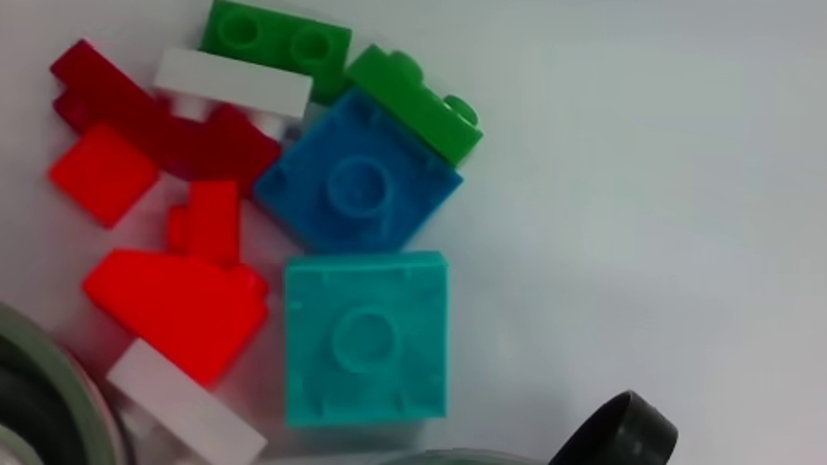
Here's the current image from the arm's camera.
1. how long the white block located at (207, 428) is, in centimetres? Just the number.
3.1
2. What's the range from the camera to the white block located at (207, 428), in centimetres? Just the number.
19.5
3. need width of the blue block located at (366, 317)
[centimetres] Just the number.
3.1
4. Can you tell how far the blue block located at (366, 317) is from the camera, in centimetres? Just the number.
20.2
